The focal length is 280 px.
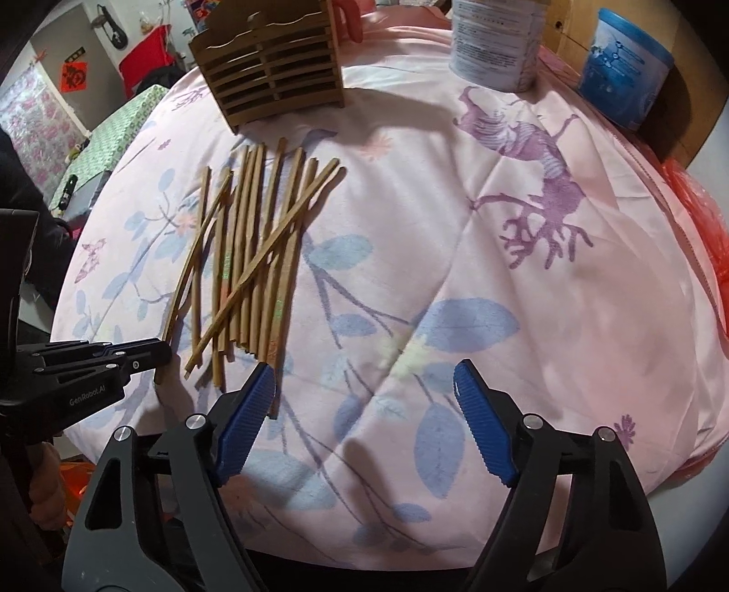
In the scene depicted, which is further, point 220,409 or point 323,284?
point 323,284

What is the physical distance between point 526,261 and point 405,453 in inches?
5.87

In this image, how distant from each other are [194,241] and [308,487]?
210 mm

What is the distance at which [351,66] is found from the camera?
0.31 metres

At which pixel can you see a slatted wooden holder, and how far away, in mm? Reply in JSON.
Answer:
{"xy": [273, 63], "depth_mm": 200}

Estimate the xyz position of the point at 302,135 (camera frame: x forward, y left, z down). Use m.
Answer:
(0.249, 0.064, -0.158)

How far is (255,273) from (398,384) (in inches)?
4.90

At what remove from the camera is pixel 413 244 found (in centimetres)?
18.8

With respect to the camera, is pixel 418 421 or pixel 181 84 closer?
pixel 418 421

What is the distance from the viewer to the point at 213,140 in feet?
0.89

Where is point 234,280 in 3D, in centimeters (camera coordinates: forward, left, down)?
(19.2, 9.6, -0.8)

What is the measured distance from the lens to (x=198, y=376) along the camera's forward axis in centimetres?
16.8

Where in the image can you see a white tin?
[496,41]

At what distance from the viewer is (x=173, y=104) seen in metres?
0.36

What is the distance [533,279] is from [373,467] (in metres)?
0.16

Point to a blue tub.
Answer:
(624, 63)

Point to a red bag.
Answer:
(702, 213)

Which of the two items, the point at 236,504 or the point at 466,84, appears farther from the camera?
the point at 466,84

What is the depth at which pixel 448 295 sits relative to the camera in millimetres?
171

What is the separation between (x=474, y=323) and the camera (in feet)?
0.53

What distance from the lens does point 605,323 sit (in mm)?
143
